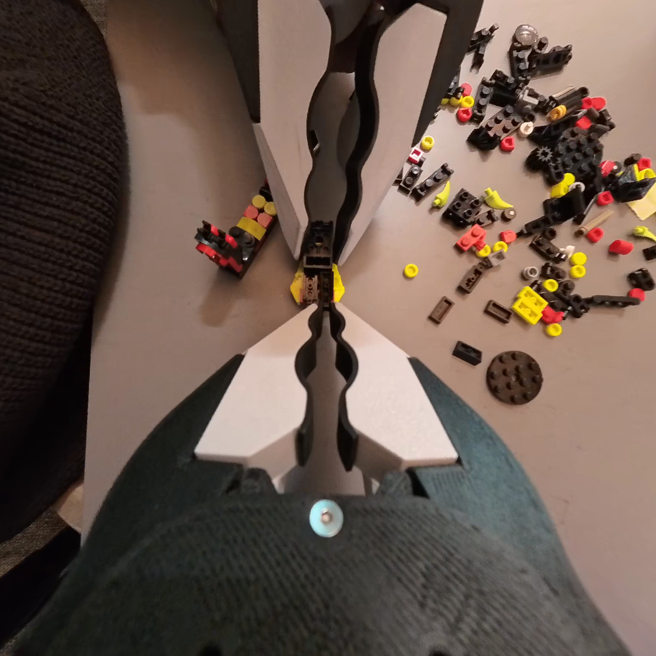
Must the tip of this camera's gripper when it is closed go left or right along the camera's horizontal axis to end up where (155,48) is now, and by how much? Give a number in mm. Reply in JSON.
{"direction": "left", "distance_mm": 111}

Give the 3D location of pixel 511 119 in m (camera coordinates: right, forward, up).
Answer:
(0.120, 0.179, 0.136)

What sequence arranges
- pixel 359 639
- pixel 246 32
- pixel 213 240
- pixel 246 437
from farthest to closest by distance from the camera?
pixel 213 240, pixel 246 32, pixel 246 437, pixel 359 639

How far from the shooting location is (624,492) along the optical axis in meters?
0.163

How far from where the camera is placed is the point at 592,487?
16.2cm

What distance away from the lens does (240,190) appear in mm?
171

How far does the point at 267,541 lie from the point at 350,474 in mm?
124

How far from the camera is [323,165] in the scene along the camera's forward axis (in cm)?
17.5

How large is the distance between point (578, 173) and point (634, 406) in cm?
15.0

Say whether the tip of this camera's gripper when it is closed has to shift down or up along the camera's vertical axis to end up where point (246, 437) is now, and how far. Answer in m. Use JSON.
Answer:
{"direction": "down", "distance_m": 0.042}

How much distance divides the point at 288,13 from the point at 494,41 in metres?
0.183

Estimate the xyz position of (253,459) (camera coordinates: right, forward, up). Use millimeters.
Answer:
(-17, 64, -30)

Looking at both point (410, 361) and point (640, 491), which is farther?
point (640, 491)

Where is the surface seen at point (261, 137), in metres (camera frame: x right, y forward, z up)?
(-0.026, 0.108, 0.075)

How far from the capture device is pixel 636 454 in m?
0.165

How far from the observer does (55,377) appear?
14.6 cm

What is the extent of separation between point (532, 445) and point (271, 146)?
8.25 inches

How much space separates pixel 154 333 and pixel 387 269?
0.145m

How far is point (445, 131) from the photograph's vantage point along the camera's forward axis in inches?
7.07

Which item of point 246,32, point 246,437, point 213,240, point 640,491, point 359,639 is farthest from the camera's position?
point 640,491

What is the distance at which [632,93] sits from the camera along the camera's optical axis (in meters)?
0.186

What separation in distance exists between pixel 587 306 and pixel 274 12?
21.2 cm

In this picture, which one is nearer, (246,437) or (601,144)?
(246,437)

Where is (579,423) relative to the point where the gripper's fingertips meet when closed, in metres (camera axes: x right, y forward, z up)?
(0.151, 0.013, -0.072)

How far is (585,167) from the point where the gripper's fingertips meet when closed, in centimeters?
18.7

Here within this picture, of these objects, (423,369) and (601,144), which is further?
(601,144)

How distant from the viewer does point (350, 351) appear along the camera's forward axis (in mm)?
98
